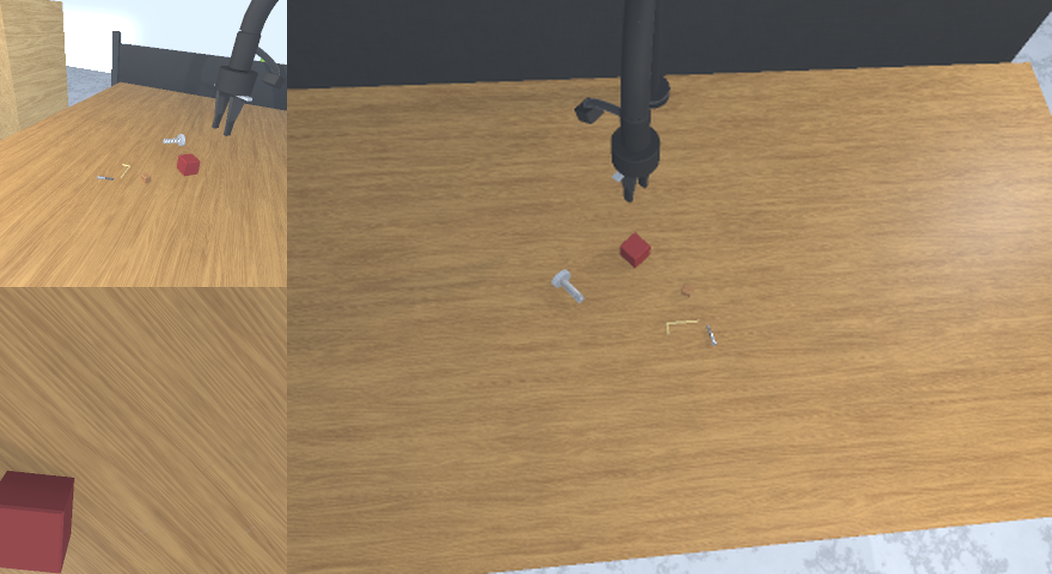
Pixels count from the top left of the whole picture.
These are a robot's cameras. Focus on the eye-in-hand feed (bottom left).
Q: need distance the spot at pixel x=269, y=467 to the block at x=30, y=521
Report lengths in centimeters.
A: roughly 14.8cm
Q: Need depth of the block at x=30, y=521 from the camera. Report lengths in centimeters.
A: roughly 23.7cm
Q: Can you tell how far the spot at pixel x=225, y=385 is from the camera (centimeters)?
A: roughly 25.4cm
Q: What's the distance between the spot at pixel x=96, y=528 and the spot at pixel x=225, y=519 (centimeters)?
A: roughly 8.5cm
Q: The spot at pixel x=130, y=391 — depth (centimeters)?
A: roughly 25.5cm
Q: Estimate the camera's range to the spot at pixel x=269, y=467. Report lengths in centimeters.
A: roughly 27.3cm
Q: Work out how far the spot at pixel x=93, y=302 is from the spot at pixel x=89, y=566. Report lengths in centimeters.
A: roughly 17.5cm
